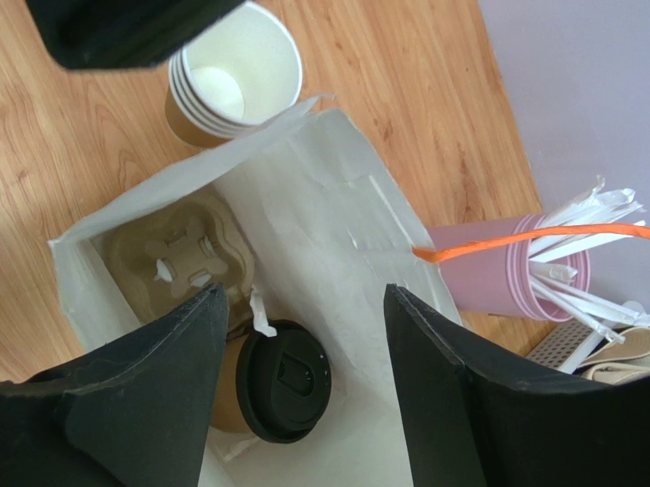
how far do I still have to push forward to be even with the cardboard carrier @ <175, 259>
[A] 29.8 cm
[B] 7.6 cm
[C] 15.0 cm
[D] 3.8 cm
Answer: [C] 15.0 cm
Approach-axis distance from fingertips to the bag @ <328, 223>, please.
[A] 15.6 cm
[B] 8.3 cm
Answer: [B] 8.3 cm
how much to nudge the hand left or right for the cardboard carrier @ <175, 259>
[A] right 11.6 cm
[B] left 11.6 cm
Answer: [B] left 11.6 cm
